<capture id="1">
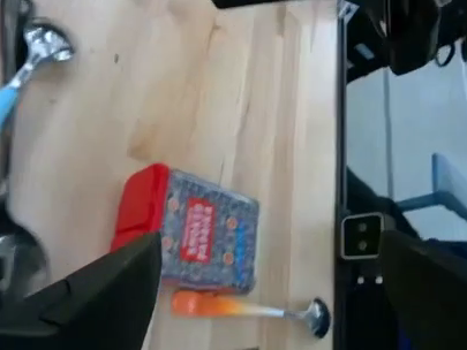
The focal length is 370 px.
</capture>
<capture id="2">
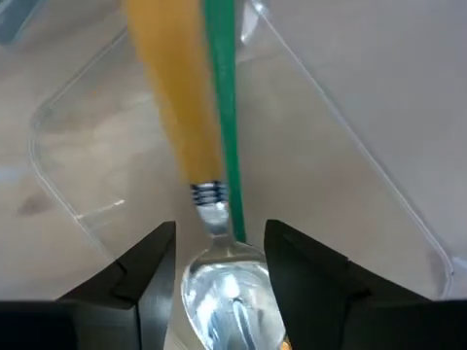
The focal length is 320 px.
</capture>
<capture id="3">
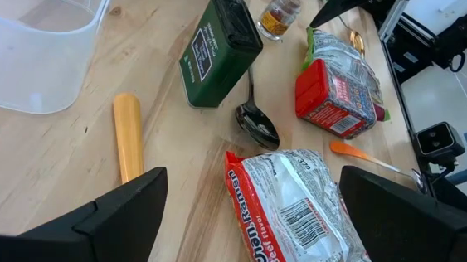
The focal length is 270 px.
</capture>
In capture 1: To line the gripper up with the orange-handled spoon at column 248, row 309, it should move 0.00 metres left and 0.13 metres down.
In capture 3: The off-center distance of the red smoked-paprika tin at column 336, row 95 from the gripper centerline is 0.11 metres right.
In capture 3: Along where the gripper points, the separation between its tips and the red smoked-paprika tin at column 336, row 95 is 0.19 metres.
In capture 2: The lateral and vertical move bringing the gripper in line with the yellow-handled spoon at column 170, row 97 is 0.02 metres left and 0.04 metres up.
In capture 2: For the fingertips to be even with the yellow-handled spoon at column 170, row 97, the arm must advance 0.03 metres.
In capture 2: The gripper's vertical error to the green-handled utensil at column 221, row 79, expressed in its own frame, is 0.05 metres up.
